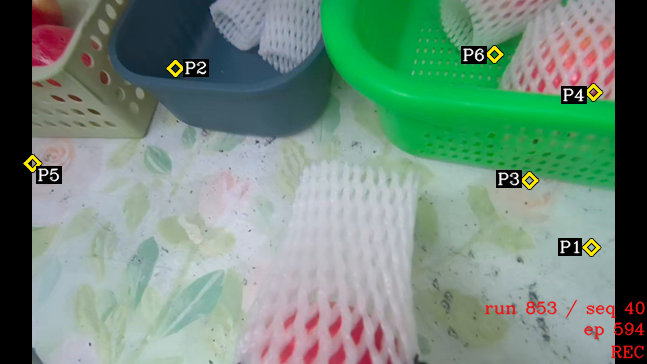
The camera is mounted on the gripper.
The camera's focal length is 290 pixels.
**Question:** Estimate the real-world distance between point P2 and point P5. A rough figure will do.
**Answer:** 151 mm

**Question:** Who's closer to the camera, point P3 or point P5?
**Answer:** point P3

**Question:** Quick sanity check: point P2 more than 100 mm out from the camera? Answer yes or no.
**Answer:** yes

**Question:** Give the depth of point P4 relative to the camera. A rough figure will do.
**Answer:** 153 mm

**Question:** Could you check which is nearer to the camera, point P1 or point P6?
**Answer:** point P1

